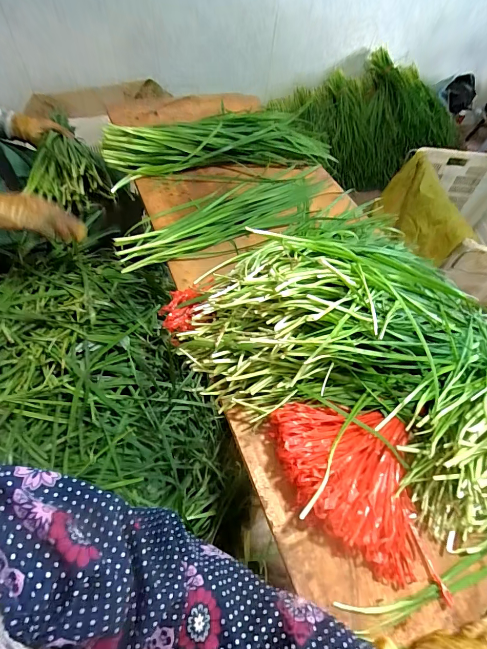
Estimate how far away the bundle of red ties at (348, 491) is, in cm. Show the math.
Edges: (270, 414), (451, 604)
Actual span ~ 31.0 cm
Apparent span = sqrt((451 - 270)**2 + (604 - 414)**2) = 262 px
Focal length ~ 330 px
Distance from the camera = focal length * actual span / apparent span = 330 * 31.0 / 262 = 39.0 cm
